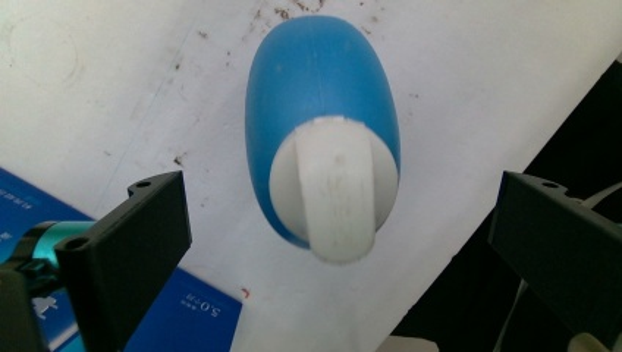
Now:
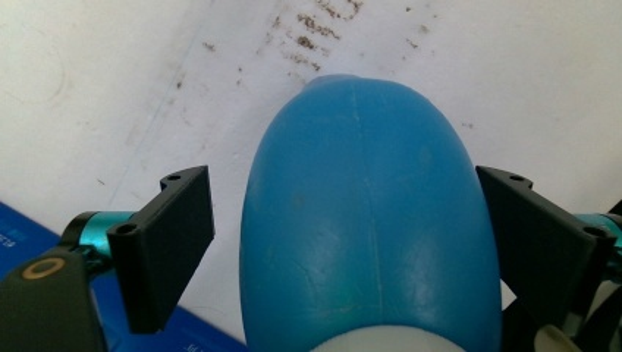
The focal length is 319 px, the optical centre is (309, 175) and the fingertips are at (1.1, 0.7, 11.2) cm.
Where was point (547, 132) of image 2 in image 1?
[477, 100]
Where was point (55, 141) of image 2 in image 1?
[67, 118]
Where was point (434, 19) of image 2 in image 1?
[382, 11]
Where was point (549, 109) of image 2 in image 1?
[476, 81]
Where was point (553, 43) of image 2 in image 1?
[474, 29]
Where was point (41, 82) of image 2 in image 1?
[57, 66]
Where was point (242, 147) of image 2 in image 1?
[232, 118]
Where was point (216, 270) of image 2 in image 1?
[210, 231]
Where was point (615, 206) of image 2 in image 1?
[533, 159]
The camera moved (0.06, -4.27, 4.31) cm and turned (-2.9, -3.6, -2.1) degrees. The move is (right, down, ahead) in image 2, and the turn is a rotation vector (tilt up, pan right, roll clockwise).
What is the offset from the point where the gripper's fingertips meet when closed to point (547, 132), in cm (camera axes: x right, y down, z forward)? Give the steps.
Same point in image 1: (477, 100)
Lens distortion: small
Corrected for the turn = (477, 100) rotated by (2.9, 3.6, 2.1) degrees = (509, 87)
Parallax in y = 87 - 132 = -45 px
Pixels from centre = 87 - 175 = -88 px
Depth = (focal length · move down - pixels from centre · move ahead) / parallax = (319 · (-4.27) - (-88) · 4.31) / (-45) = (-1362.13 - (-379.28)) / (-45) = -982.85 / (-45) = 21.8 cm
Right of the camera ≈ 16.5 cm
Down from the camera ≈ -2.9 cm
From the fingertips = (right, down, depth) - fingertips = (16.5, -2.9, 21.8) - (1.1, 0.7, 11.2) = (15.4, -3.6, 10.6) cm
Between the fingers? no
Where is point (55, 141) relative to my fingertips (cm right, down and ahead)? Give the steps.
Same point in image 1: (67, 118)
Lens distortion: small
Corrected for the turn = (67, 118) rotated by (2.9, 3.6, 2.1) degrees = (97, 96)
Parallax in y = 96 - 141 = -45 px
Pixels from centre = 96 - 175 = -79 px
Depth = (focal length · move down - pixels from centre · move ahead) / parallax = (319 · (-4.27) - (-79) · 4.31) / (-45) = (-1362.13 - (-340.49)) / (-45) = -1021.64 / (-45) = 22.7 cm
Right of the camera ≈ -18.4 cm
Down from the camera ≈ -2.4 cm
From the fingertips = (right, down, depth) - fingertips = (-18.4, -2.4, 22.7) - (1.1, 0.7, 11.2) = (-19.5, -3.1, 11.5) cm
Between the fingers? no
